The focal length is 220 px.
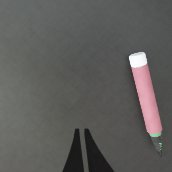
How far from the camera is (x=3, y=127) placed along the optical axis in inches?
8.11

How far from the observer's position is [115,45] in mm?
198

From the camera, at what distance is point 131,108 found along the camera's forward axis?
216 millimetres

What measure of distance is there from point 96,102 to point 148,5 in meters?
0.099

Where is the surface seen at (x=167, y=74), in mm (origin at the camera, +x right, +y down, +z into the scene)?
(76, -11, 211)

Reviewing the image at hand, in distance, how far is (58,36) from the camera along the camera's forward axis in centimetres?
19.0

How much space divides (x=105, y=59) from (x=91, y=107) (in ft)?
0.156

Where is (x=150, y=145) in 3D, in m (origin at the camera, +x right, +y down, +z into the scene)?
(0.065, 0.060, 0.228)

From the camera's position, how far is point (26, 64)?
19.3cm

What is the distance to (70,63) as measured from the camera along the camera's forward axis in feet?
0.649

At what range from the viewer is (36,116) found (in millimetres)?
207

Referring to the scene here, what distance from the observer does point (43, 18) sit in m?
0.185
